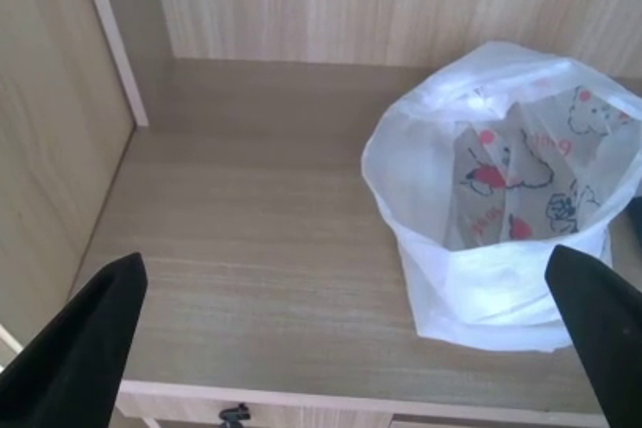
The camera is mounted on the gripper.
Any idea how wide the bag is?
(1) 985 mm (2) 485 mm (3) 1998 mm (4) 239 mm
4
